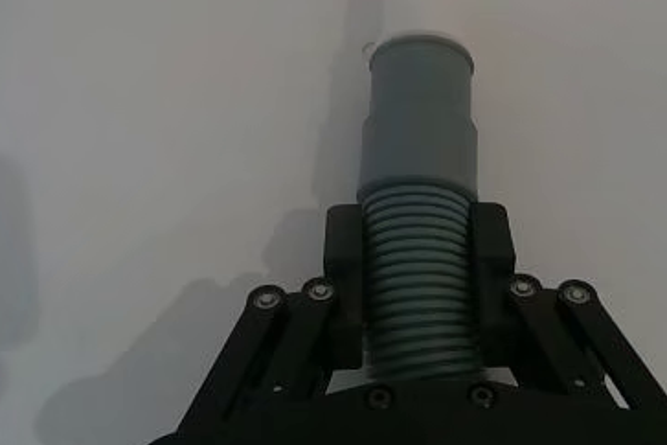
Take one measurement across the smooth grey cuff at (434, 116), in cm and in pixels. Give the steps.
Actual span ≈ 2.3 cm
Edges: (368, 116), (471, 116)
Apparent span = 471 - 368 = 103 px
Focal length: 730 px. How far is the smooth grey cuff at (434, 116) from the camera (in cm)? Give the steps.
Depth = focal length × actual span / apparent span = 730 × 2.3 / 103 = 16.3 cm
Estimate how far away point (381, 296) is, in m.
0.147
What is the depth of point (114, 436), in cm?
14.5
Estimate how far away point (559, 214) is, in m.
0.168
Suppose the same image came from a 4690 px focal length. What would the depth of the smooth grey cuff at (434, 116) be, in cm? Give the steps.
Depth = focal length × actual span / apparent span = 4690 × 2.3 / 103 = 104.7 cm
